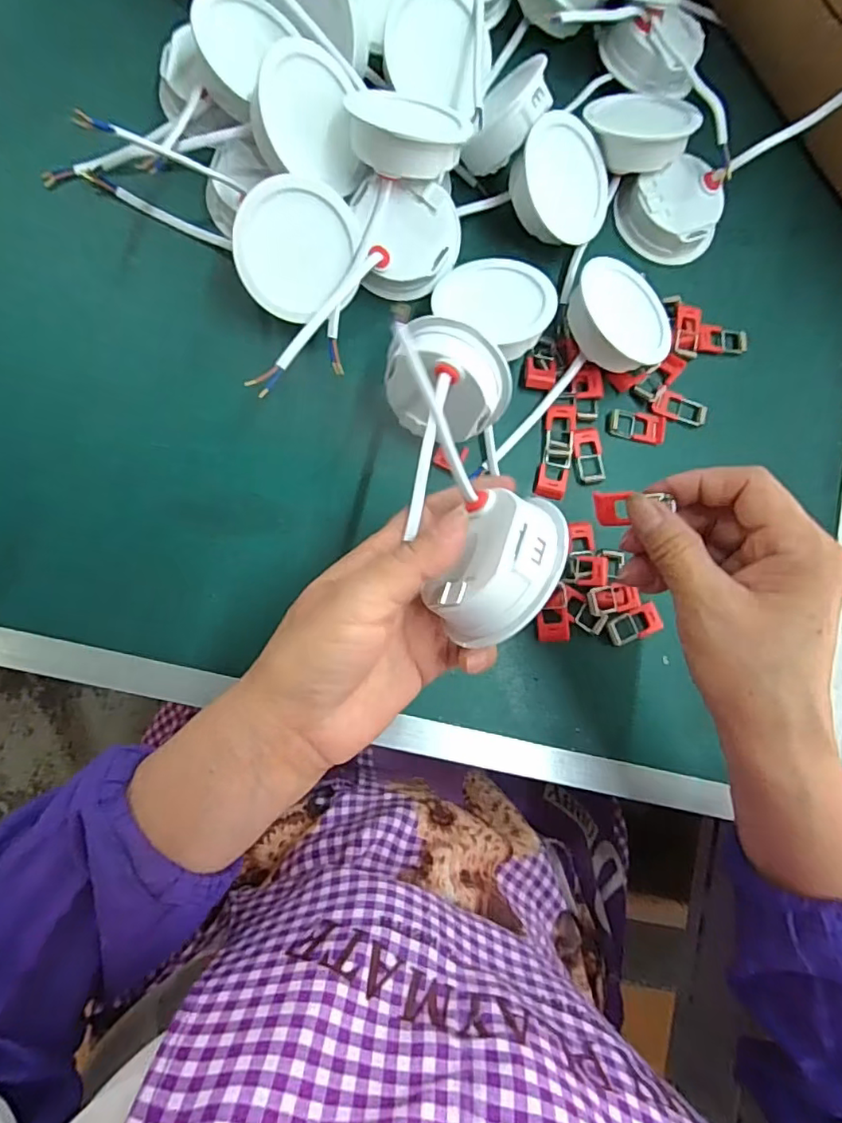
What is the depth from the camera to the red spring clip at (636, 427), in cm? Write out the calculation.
Edge pixels: (606, 422), (665, 432)
Physical size parallel to the image plane ≈ 3.9 cm
Apparent size = √((665 − 606)² + (432 − 422)²) = 60 px
Focal length ≈ 560 px
Depth = focal length × physical size / apparent size = 560 × 3.9 / 60 = 36.4 cm
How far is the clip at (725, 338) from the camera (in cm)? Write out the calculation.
Edge pixels: (698, 338), (747, 343)
Physical size parallel to the image plane ≈ 3.4 cm
Apparent size = √((747 − 698)² + (343 − 338)²) = 49 px
Depth = focal length × physical size / apparent size = 560 × 3.4 / 49 = 38.9 cm
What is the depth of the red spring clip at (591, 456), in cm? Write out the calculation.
Edge pixels: (584, 428), (591, 485)
Physical size parallel to the image plane ≈ 3.7 cm
Apparent size = √((591 − 584)² + (485 − 428)²) = 57 px
Depth = focal length × physical size / apparent size = 560 × 3.7 / 57 = 36.4 cm
